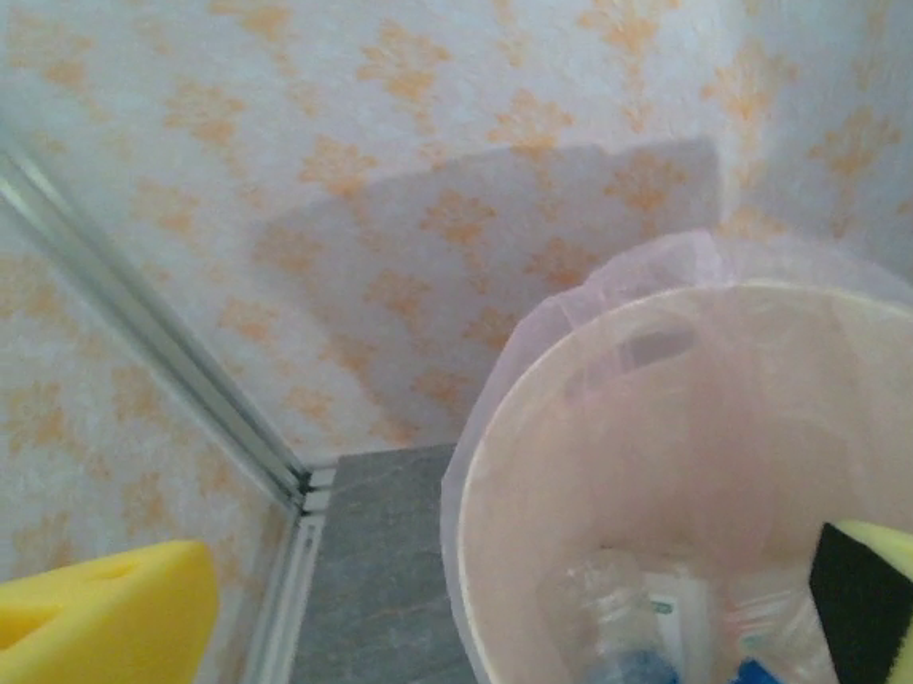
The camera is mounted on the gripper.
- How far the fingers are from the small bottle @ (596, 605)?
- 38cm
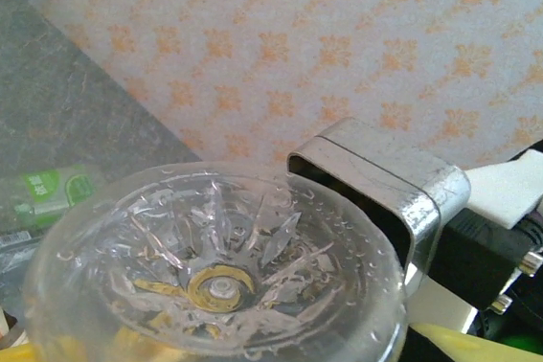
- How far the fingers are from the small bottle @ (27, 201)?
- 38cm
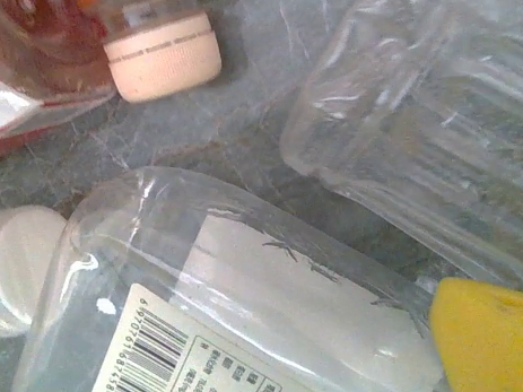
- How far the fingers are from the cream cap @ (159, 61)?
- 6cm
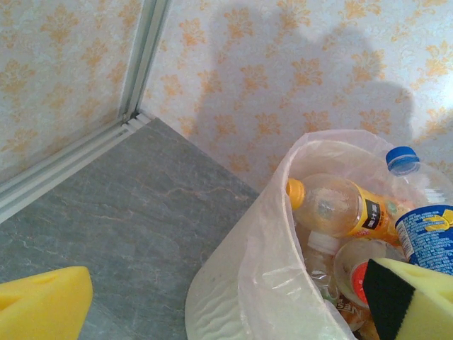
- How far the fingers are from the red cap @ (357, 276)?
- 15cm
